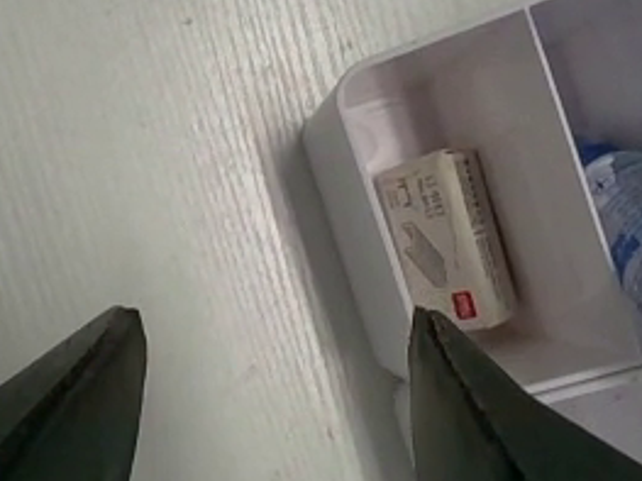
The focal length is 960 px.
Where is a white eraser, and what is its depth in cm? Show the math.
Location: (438, 206)
Endpoints: (423, 158), (470, 327)
Span in the image = √((470 − 423)² + (327 − 158)²) = 175 px
Actual span ≈ 5.4 cm
Distance from the camera = focal length × actual span / span in the image = 960 × 5.4 / 175 = 29.6 cm
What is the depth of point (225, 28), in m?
0.316
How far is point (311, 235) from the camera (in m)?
0.317
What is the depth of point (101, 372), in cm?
12.1
